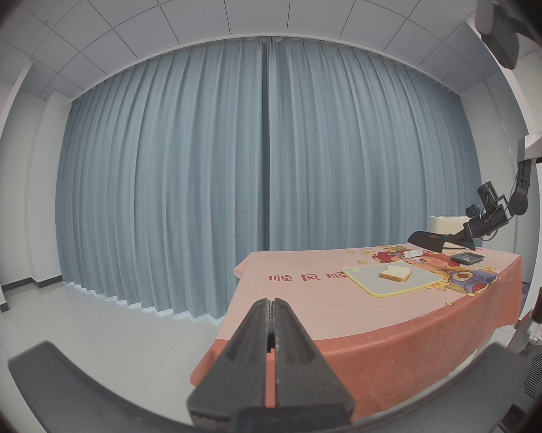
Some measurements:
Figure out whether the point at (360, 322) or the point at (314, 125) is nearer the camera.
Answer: point at (360, 322)
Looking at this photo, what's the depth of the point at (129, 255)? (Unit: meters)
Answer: 1.17
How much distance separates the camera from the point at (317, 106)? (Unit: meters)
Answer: 1.21
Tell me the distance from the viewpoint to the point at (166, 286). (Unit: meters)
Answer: 1.22
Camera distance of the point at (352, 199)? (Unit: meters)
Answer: 1.25
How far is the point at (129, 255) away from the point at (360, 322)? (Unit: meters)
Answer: 1.74
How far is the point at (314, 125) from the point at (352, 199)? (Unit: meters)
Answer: 0.68
